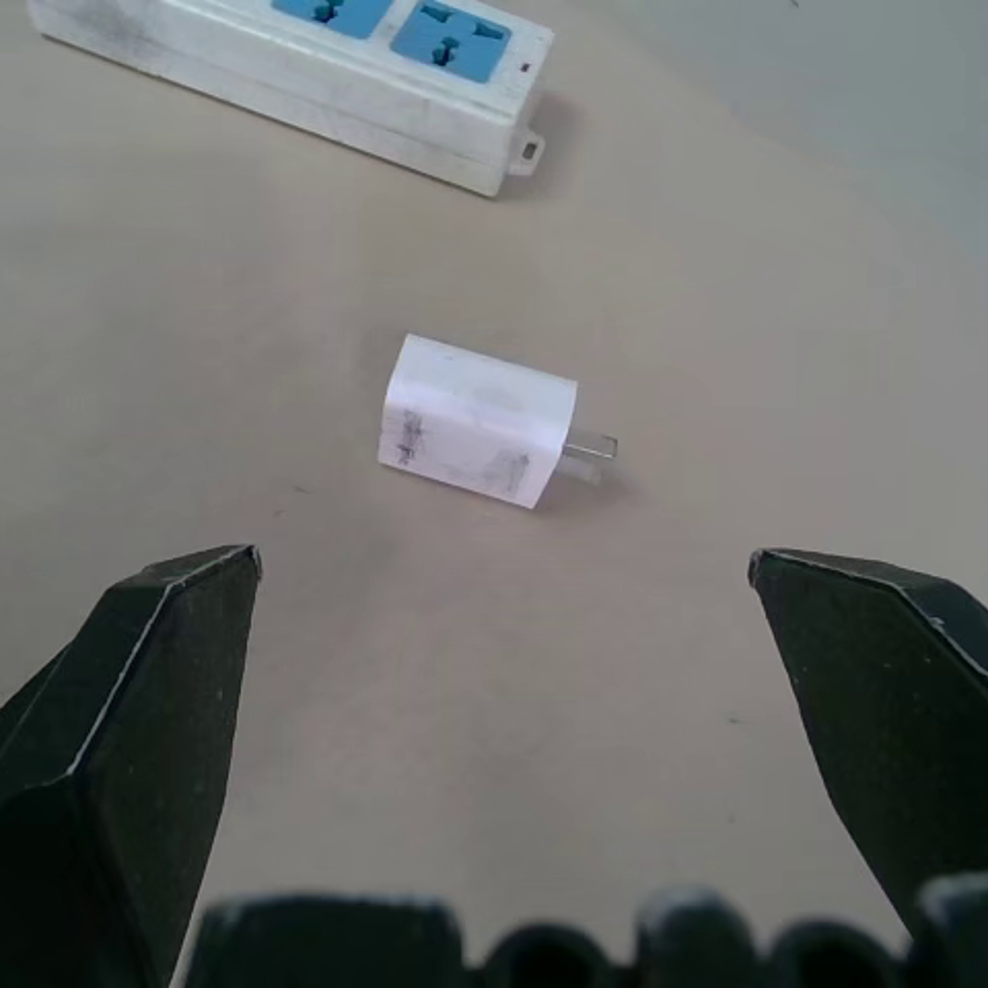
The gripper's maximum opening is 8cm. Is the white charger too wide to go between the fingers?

No

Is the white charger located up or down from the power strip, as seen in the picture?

Down

